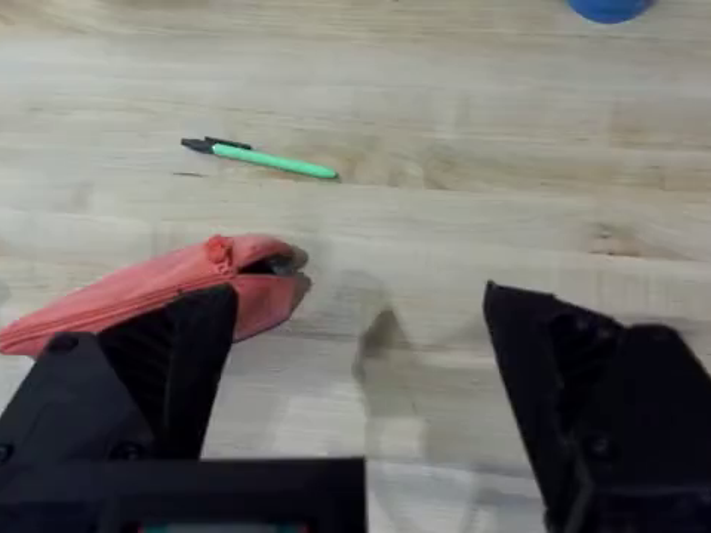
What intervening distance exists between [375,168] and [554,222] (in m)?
0.157

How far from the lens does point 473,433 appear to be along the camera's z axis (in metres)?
0.428

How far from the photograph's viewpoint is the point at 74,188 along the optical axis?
0.506m

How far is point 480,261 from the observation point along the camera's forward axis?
44.7 centimetres

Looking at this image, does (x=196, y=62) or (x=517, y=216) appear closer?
(x=517, y=216)

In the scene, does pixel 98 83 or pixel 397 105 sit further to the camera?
pixel 98 83

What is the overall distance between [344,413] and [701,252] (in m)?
0.311

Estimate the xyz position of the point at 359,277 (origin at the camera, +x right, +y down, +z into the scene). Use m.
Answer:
(0.003, 0.009, 0.458)

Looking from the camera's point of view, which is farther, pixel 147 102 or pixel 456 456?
pixel 147 102

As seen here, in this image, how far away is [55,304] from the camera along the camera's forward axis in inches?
16.25

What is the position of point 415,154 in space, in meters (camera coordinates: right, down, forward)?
(0.052, -0.097, 0.468)

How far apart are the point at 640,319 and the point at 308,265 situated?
0.270 metres

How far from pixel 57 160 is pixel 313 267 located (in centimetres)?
27.1

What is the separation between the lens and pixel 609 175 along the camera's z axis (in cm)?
44.3

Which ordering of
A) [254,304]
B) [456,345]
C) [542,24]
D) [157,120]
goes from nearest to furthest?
[254,304] → [456,345] → [542,24] → [157,120]

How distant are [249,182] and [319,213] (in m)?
0.071

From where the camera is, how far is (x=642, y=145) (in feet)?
1.456

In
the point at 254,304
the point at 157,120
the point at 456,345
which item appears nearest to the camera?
the point at 254,304

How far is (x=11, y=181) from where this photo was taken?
51.6 cm

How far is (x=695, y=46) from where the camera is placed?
451mm

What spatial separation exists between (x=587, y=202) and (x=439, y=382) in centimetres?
19.1

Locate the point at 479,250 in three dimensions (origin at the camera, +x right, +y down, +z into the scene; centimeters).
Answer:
(10.2, -1.3, 44.8)

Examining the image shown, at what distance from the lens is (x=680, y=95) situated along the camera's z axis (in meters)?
0.446
